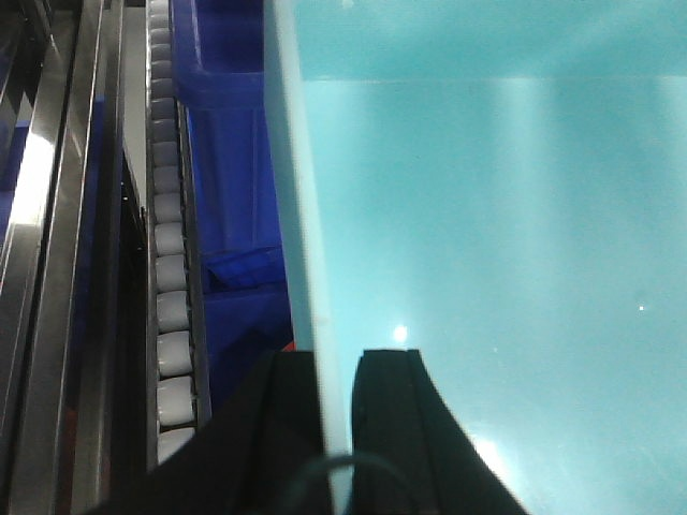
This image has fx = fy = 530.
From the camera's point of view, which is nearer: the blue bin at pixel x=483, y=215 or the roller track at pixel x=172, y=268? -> The blue bin
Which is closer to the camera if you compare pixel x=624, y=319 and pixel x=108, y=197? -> Pixel x=624, y=319
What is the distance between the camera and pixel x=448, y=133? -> Approx. 9.0 inches
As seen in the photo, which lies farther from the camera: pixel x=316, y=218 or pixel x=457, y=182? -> Pixel x=457, y=182
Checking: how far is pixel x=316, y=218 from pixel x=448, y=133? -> Approx. 5.1 inches
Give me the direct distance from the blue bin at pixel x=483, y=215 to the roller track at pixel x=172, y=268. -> Approx. 11.6 inches
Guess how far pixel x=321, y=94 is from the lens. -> Approx. 9.1 inches
